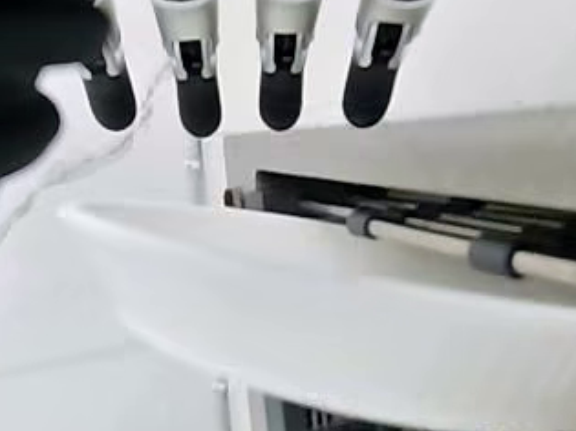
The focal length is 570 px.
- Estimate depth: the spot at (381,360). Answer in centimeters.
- About 11.7 cm from the camera.
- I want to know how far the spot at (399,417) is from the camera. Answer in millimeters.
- It's 128 mm away.
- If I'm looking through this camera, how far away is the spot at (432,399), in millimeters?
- It's roughly 124 mm from the lens.
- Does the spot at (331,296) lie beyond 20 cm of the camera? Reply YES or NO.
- NO
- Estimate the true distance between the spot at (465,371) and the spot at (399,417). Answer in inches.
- Somewhere around 0.7 in.
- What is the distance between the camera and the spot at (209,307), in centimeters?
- That's 11.3 cm.
